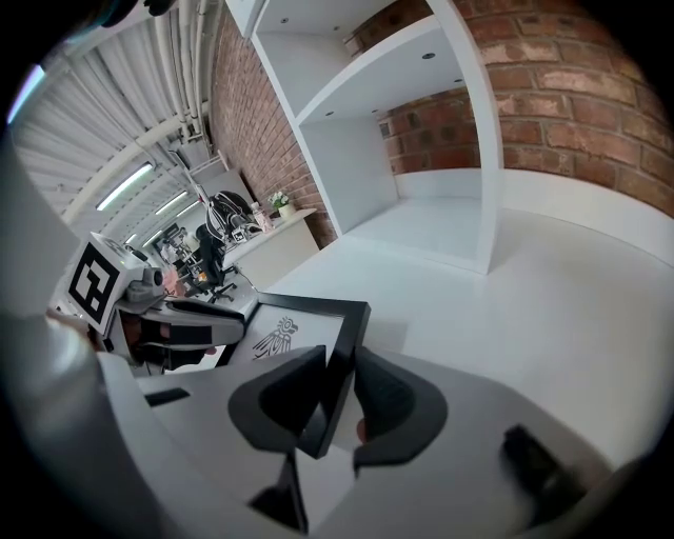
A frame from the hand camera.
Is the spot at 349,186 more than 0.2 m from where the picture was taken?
yep
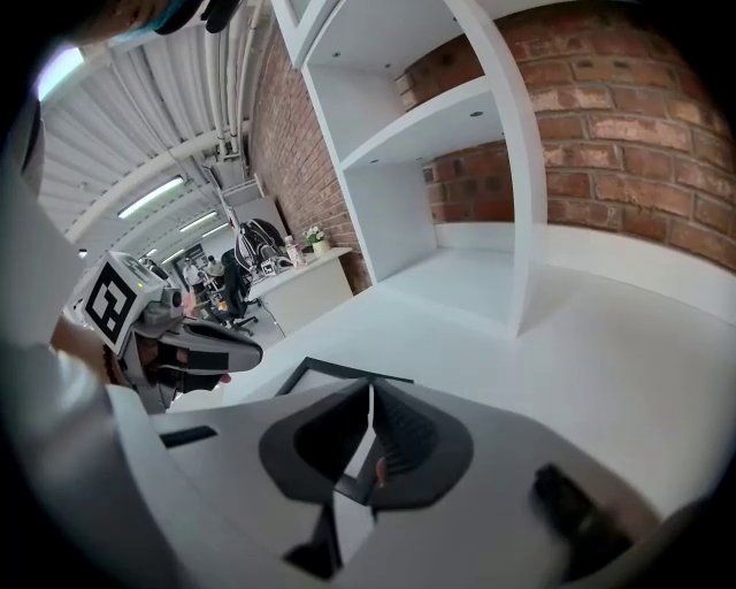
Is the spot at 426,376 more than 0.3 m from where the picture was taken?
nope
